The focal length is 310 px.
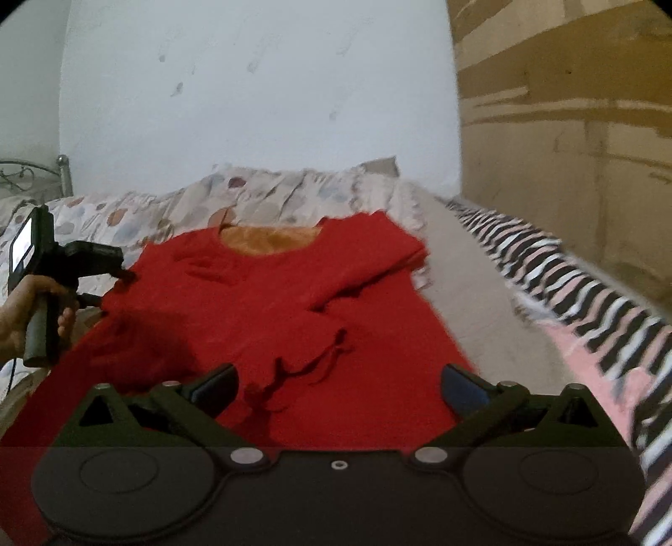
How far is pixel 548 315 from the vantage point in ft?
1.017

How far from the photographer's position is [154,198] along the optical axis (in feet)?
2.101

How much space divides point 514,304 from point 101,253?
506 millimetres

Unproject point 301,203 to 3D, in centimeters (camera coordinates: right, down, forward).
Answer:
(-7.7, -17.5, 62.0)

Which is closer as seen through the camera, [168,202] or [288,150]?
[168,202]

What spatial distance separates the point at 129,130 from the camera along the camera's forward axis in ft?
4.251

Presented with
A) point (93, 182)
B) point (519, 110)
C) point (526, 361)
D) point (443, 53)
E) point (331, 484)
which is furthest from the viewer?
point (93, 182)

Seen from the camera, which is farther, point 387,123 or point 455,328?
point 387,123

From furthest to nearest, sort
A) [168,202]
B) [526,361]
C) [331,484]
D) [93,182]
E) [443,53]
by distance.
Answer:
[93,182] > [443,53] > [168,202] > [526,361] > [331,484]

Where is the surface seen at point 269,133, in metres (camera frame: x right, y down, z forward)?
(-0.334, -0.750, 1.354)

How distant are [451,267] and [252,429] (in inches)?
12.25

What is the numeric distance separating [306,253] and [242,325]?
18.1cm

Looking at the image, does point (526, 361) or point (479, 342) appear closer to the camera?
point (526, 361)

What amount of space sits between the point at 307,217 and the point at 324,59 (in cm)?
114.5

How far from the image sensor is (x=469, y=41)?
37.53 inches

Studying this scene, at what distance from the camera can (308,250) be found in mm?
432

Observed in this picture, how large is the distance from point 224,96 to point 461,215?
1.266 m

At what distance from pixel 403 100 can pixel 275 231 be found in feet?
3.932

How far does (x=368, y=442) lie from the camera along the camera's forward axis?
148mm

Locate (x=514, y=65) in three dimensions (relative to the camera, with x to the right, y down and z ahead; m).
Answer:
(0.576, -0.737, 0.716)

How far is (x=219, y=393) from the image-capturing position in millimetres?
107

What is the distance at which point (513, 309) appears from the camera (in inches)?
12.04

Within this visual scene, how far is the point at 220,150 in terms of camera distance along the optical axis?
1382mm
